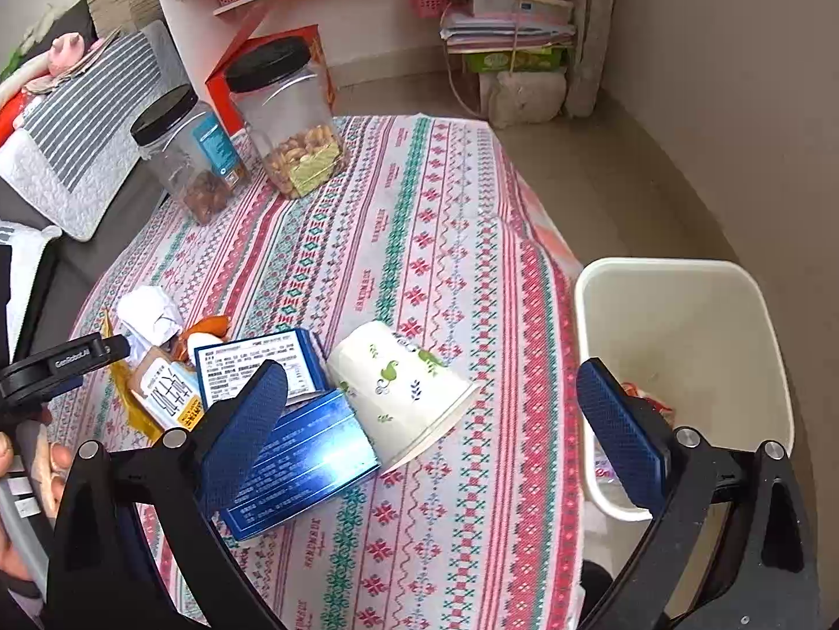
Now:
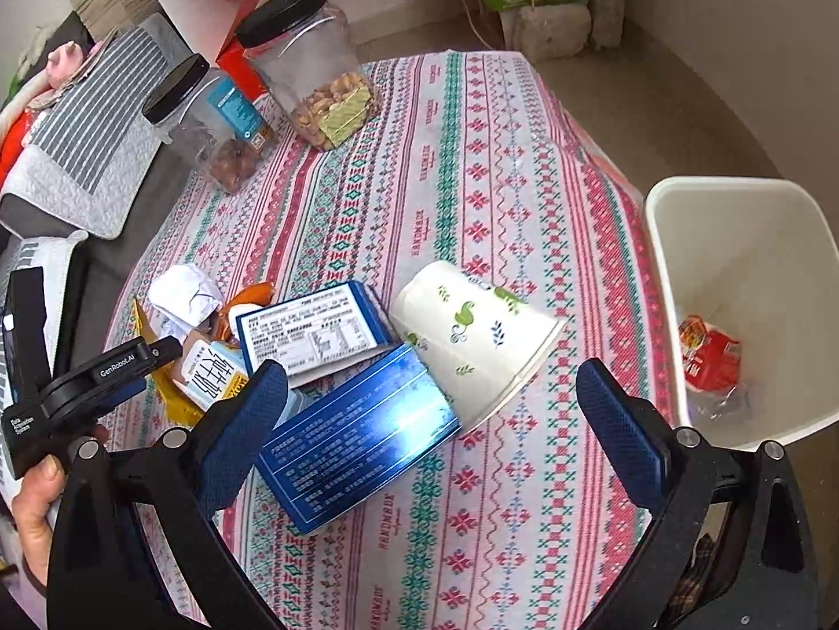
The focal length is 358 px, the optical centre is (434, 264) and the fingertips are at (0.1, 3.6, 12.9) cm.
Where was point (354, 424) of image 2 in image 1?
[287, 452]
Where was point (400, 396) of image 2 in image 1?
[329, 433]
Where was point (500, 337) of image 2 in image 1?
[417, 393]
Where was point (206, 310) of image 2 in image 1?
[168, 333]
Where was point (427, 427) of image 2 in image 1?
[350, 463]
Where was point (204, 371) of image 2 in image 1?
[163, 388]
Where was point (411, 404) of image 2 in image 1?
[338, 441]
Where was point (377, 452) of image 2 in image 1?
[305, 478]
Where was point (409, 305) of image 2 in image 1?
[344, 357]
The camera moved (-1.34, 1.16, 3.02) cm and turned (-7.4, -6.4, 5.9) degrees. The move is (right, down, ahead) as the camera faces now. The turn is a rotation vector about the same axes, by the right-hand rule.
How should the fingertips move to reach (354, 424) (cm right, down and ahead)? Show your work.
In image 1: (287, 452)
Lens distortion: too large to triangulate
Depth: about 16.5 cm
Right of the camera: about -4.0 cm
Down from the camera: about 8.1 cm
Offset = (right, down, depth) - fingertips = (-4.0, 8.1, 16.5) - (0.1, 3.6, 12.9) = (-4.1, 4.5, 3.6) cm
Between the fingers? no
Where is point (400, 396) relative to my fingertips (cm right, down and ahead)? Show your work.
In image 1: (329, 433)
Lens distortion: too large to triangulate
Depth: about 17.6 cm
Right of the camera: about -1.8 cm
Down from the camera: about 6.8 cm
Offset = (right, down, depth) - fingertips = (-1.8, 6.8, 17.6) - (0.1, 3.6, 12.9) = (-1.9, 3.2, 4.7) cm
Between the fingers? no
